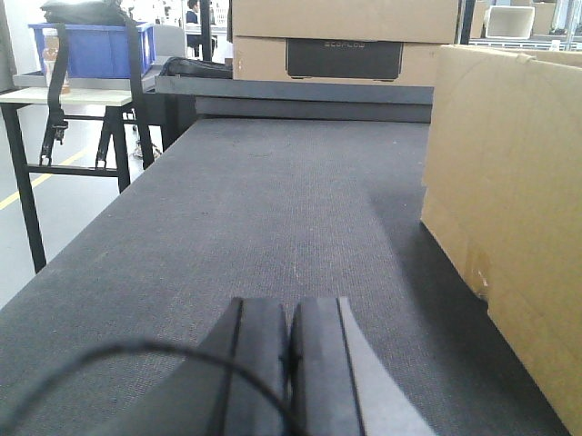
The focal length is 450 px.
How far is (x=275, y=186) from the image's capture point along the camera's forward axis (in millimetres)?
623

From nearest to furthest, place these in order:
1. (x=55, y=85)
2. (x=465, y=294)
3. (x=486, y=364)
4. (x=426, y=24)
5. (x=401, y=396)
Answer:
(x=401, y=396) < (x=486, y=364) < (x=465, y=294) < (x=426, y=24) < (x=55, y=85)

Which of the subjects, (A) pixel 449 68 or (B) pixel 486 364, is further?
(A) pixel 449 68

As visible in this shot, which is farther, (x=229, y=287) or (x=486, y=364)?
(x=229, y=287)

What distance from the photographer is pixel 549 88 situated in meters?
0.266

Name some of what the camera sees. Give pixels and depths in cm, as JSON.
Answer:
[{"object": "carton", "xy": [509, 182], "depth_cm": 31.6}, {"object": "blue bin", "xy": [86, 49], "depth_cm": 140.4}]

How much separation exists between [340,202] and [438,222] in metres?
0.140

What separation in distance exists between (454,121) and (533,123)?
0.133m

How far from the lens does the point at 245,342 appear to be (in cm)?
8.8

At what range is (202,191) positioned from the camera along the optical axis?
1.984 feet

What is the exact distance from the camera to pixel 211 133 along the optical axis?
89.7 cm

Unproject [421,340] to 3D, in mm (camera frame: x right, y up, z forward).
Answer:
(104, -105, 333)

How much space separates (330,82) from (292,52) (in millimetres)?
107

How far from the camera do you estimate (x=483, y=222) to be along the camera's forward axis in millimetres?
363

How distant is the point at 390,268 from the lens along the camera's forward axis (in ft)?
1.400

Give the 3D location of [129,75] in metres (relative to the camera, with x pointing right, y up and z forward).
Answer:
(-0.483, 0.393, 1.450)

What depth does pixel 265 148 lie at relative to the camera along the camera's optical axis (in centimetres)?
80.1

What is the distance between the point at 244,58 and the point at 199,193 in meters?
0.478
